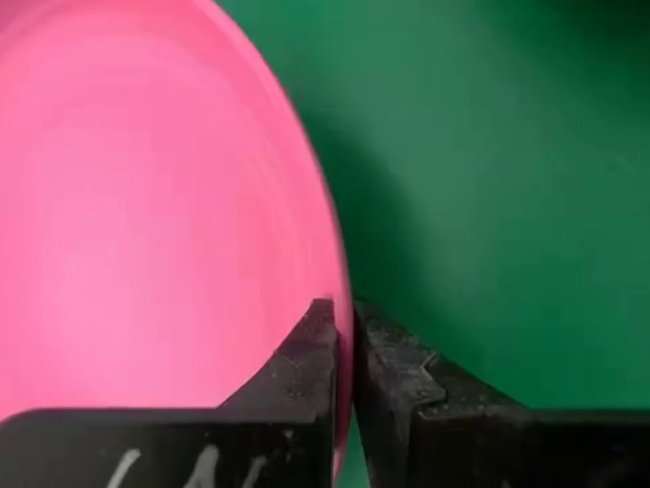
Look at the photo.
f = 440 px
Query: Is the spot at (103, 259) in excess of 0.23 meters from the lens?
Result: No.
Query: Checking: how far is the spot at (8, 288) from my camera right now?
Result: 0.164 meters.
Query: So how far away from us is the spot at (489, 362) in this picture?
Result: 0.119 meters.
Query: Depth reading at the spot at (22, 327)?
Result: 0.162 meters.
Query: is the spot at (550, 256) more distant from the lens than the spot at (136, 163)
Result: No.
